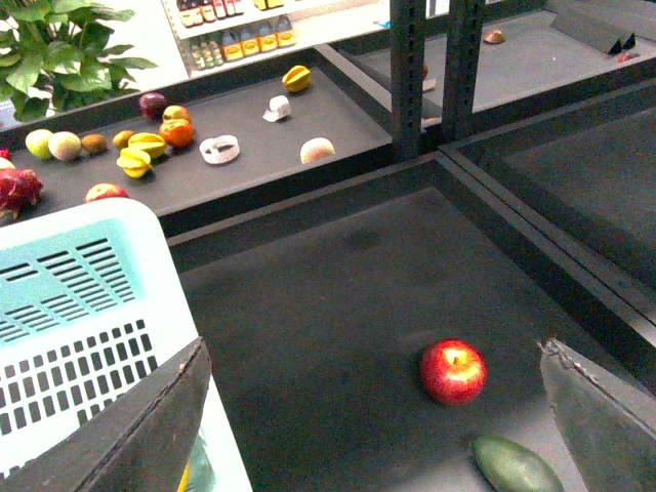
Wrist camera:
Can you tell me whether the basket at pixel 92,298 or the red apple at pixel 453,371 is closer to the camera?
The basket
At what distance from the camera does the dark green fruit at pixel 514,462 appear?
Roughly 43.2 cm
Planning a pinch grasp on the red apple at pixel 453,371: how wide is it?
Roughly 8.2 cm
